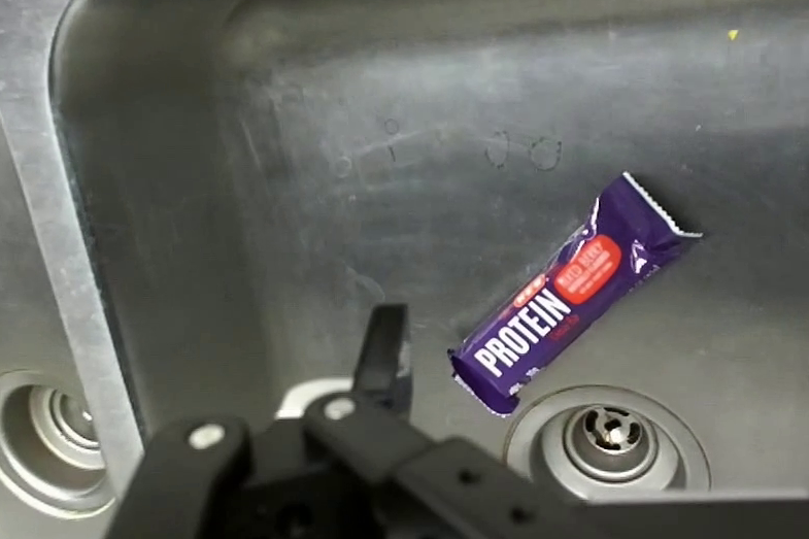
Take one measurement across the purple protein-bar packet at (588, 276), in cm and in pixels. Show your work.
Actual size ~ 13.9 cm
Edge pixels: (472, 393), (659, 206)
Size in the image = sqrt((659 - 472)**2 + (393 - 206)**2) = 264 px
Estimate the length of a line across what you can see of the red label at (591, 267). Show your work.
Actual size ~ 3.6 cm
Edge pixels: (564, 297), (614, 243)
Size in the image = sqrt((614 - 564)**2 + (297 - 243)**2) = 74 px
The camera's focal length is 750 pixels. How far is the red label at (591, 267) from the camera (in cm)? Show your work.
Distance = focal length * actual size / size in the image = 750 * 3.6 / 74 = 36.5 cm
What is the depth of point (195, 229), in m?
0.351
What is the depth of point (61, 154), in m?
0.279
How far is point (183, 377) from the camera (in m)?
0.342
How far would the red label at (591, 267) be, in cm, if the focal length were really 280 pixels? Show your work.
Distance = focal length * actual size / size in the image = 280 * 3.6 / 74 = 13.6 cm
